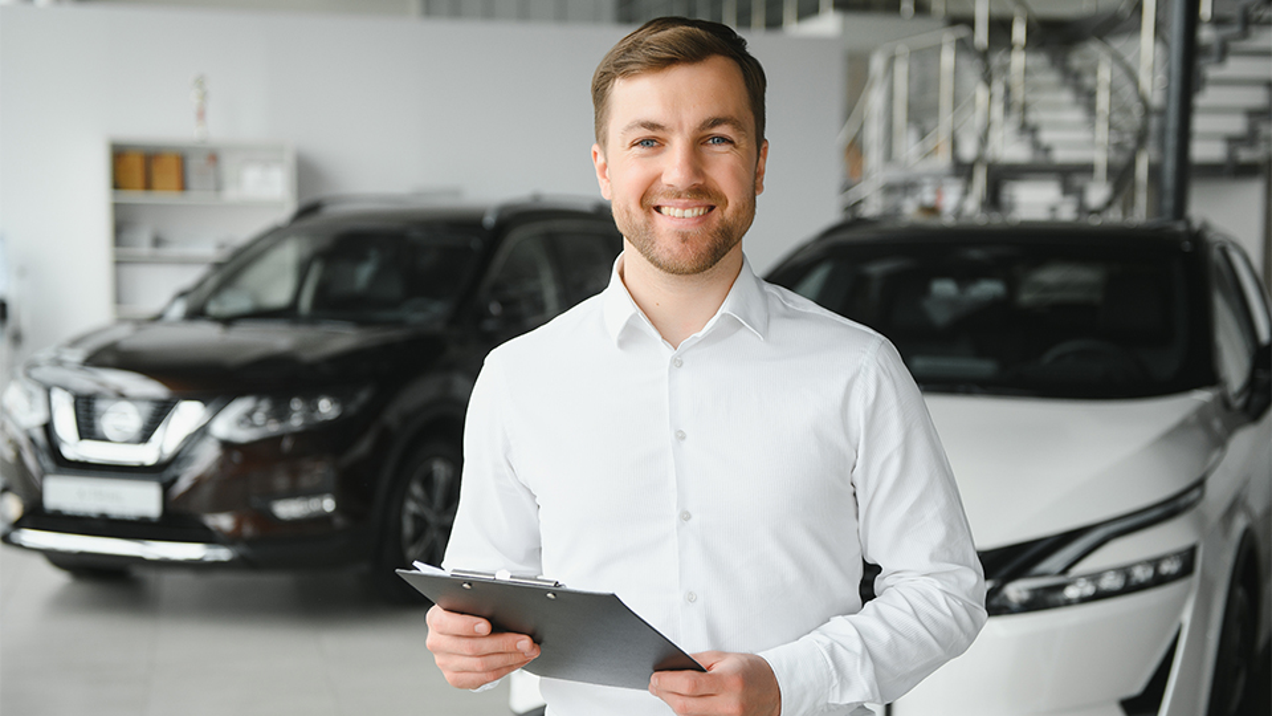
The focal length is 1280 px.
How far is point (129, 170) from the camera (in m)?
8.641
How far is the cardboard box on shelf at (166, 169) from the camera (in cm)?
865.6
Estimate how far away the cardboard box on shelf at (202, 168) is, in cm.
870.3
